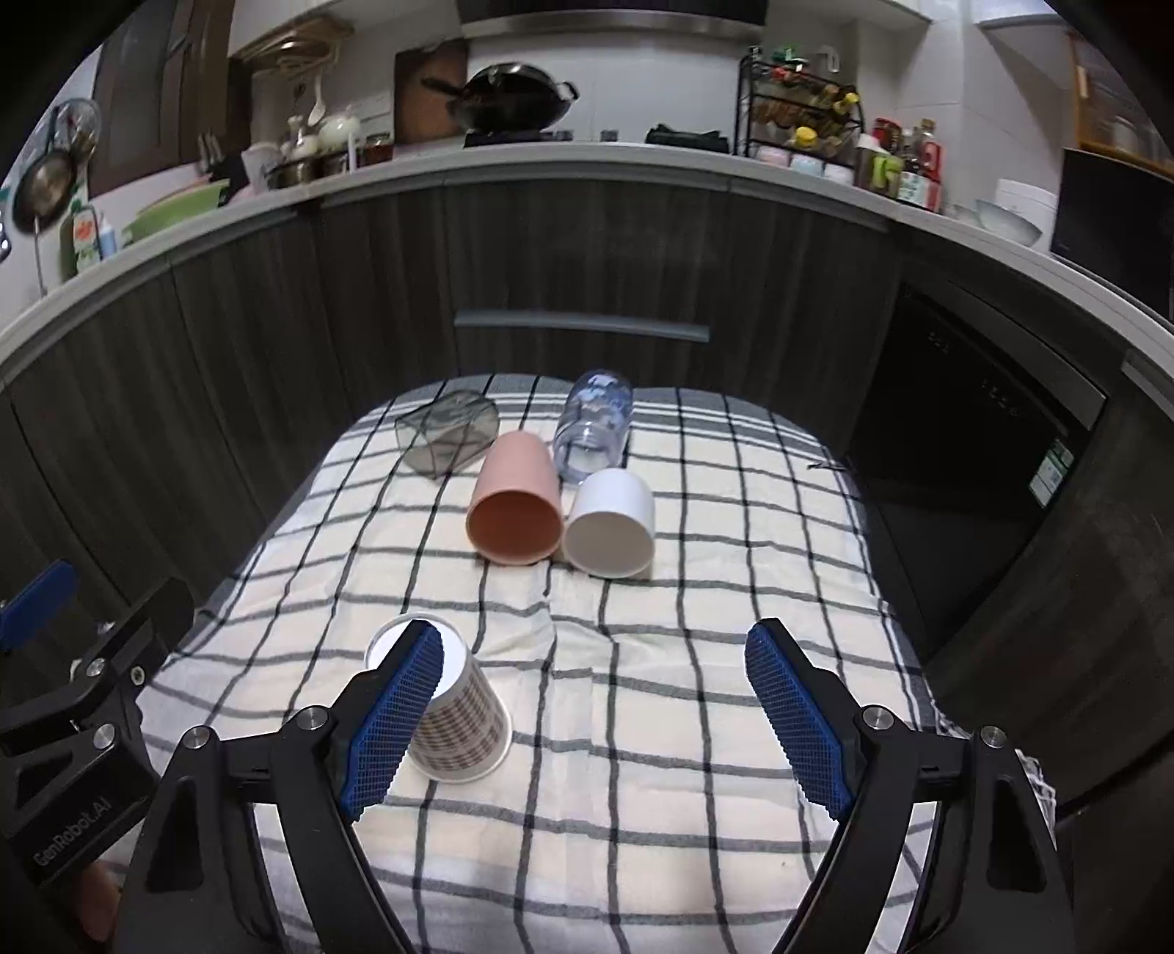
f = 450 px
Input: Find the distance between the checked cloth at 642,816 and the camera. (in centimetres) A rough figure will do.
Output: I'd say 22 centimetres.
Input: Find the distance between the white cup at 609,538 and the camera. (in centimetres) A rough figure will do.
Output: I'd say 33 centimetres.
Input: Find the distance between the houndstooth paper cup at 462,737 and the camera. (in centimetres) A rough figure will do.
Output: I'd say 20 centimetres.
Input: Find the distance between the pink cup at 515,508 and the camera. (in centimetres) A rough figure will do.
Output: I'd say 36 centimetres.
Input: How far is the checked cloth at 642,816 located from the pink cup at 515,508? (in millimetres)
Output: Best guess: 247 millimetres.
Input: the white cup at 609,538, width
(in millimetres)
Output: It measures about 62 millimetres.
